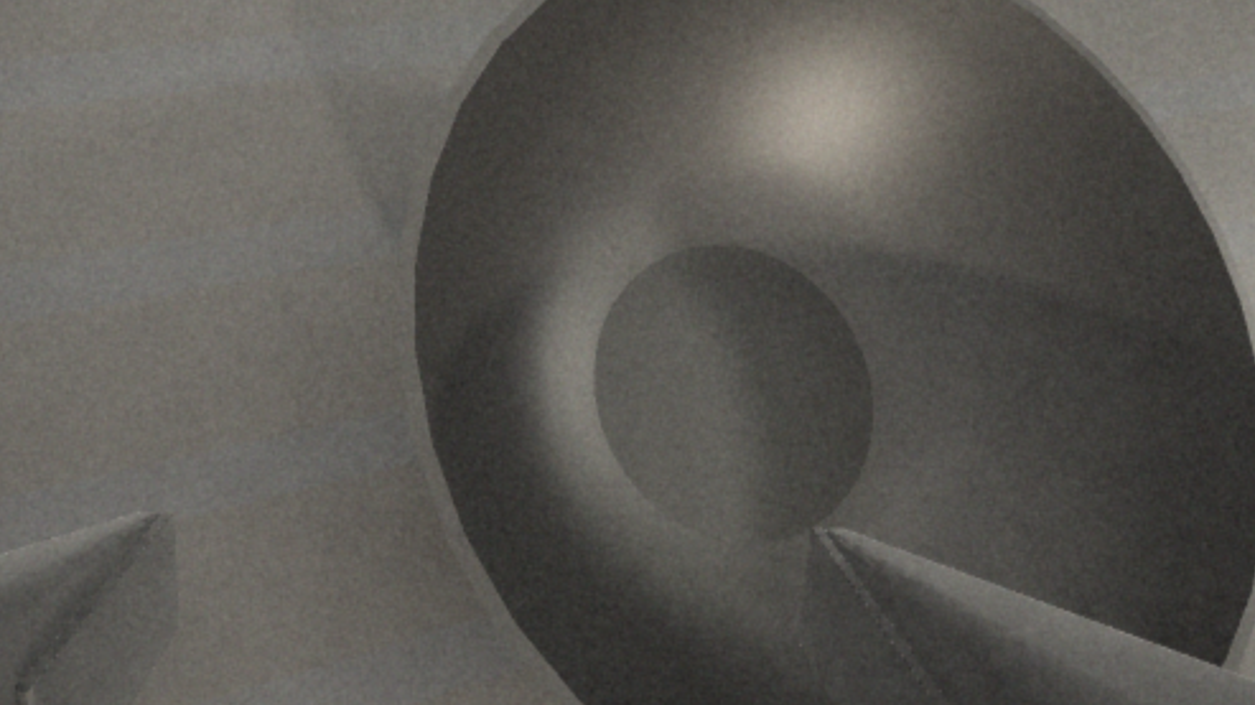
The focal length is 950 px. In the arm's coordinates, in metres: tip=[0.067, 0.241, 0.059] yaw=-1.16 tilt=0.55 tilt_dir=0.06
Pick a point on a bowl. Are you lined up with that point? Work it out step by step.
Bowl: at (813, 332)
Where the gripper would land: (382, 584)
Error right in the picture ≈ 0.110 m
Error up in the picture ≈ 0.068 m
Picture right, in the arm's axes = (cos(yaw), sin(yaw)) = (cos(-1.16), sin(-1.16)) = (0.399, -0.917)
Picture up, in the arm's axes = (-sin(yaw), cos(yaw)) = (0.917, 0.399)
Move = error right × picture right + error up × picture up = 0.110 × (0.399, -0.917) + 0.068 × (0.917, 0.399) = (0.106, -0.074) m
Target = tip + move = (0.067, 0.241) + (0.106, -0.074) = (0.173, 0.167) m
Distance to move = √(0.106² + (-0.074)²) = 0.129 m
Lined up (within 0.02 m)? 0.129 ≥ 0.02, so no
